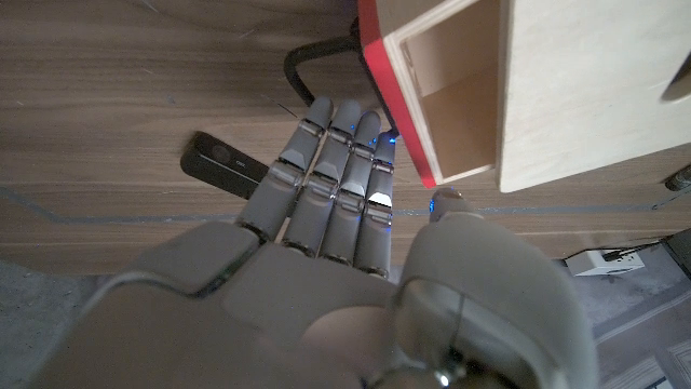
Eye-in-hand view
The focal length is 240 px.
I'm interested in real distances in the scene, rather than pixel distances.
Q1. How far does pixel (289, 300) sit from pixel (209, 42)? No need to be exact.
A1. Straight line: 8 inches.

Q2. How far is pixel (185, 55) from pixel (632, 324)? No need to be exact.
A2. 40 inches or so.

Q3. Compute the depth of pixel (144, 203) in camera coordinates. No need to be exact.
A3. It's 14 inches away.

